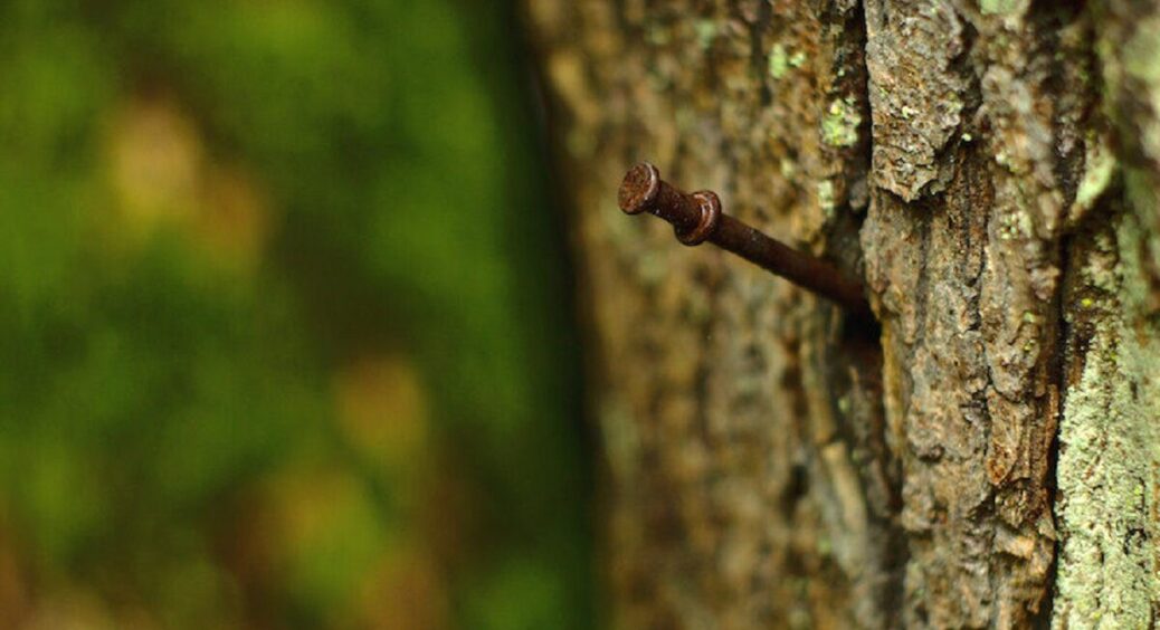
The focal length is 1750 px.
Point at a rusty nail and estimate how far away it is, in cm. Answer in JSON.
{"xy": [734, 237], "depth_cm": 26.9}
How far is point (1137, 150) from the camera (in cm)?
23.7
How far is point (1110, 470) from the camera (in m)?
0.258
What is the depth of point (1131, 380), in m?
0.253
